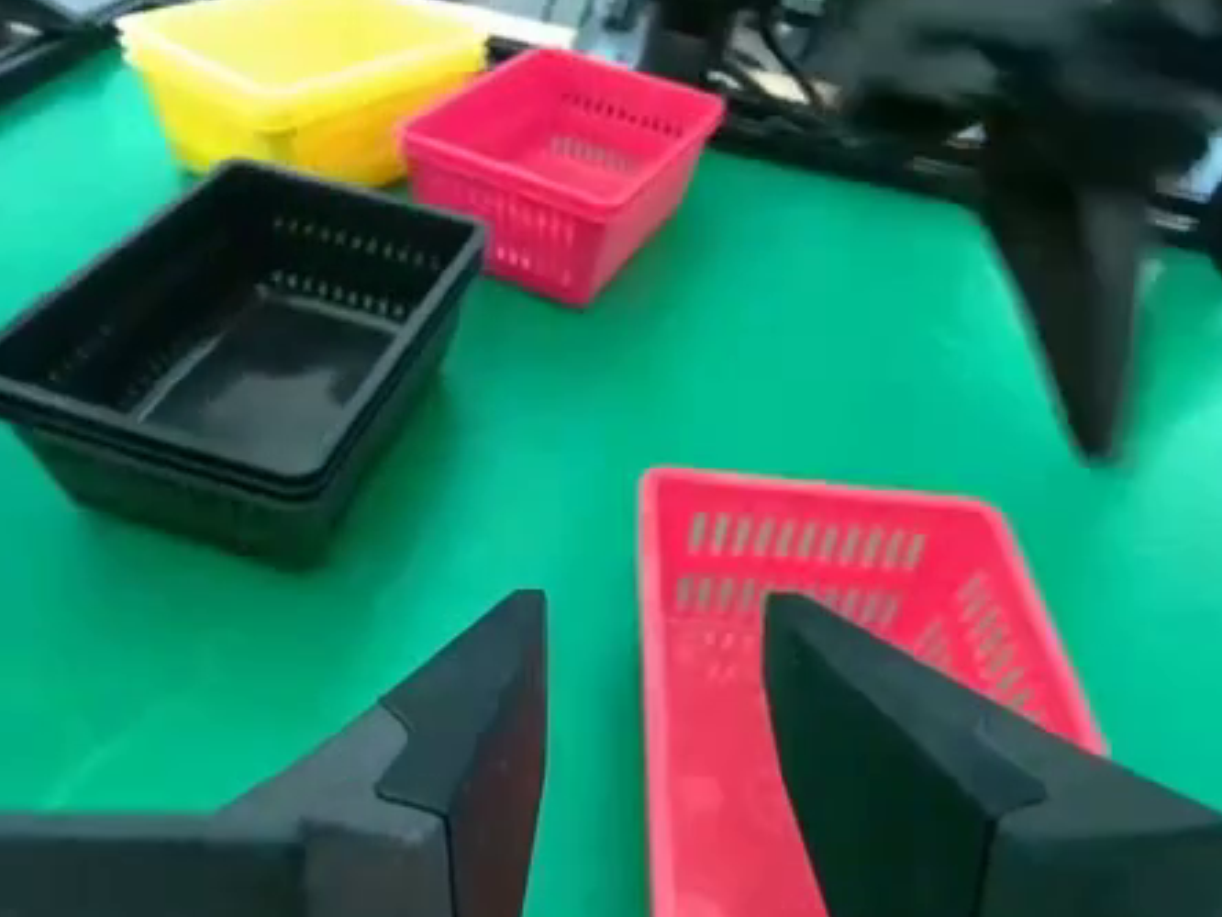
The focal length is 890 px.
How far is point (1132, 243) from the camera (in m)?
0.182
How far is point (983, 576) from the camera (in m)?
0.243
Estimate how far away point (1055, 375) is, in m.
0.194
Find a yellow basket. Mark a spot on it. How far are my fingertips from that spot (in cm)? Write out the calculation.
Where the fingertips would meet: at (651, 645), depth ≈ 11.0 cm
Yellow basket: at (260, 95), depth ≈ 39.8 cm
Ahead = object depth - fingertip depth = 39.8 - 11.0 = 28.8 cm
Right of the fingertips ≈ -14.9 cm
Down from the fingertips ≈ -19.6 cm
Straight-line distance = √(ahead² + right² + down²) = √(28.8² + (-14.9)² + (-19.6)²) = 37.9 cm
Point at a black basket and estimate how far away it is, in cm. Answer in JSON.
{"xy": [205, 381], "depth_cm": 34.9}
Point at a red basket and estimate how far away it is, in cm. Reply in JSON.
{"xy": [906, 560], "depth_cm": 26.6}
